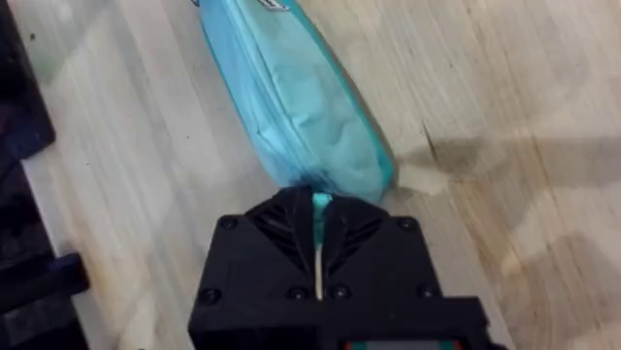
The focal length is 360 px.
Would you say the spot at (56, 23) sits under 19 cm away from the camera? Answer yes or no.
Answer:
no
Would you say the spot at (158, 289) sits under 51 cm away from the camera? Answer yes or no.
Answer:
yes
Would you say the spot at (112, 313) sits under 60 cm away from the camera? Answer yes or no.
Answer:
yes
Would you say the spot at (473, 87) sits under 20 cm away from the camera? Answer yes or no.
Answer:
no
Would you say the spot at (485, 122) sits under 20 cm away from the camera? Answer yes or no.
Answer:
no
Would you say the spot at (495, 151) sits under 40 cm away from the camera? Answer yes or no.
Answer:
yes
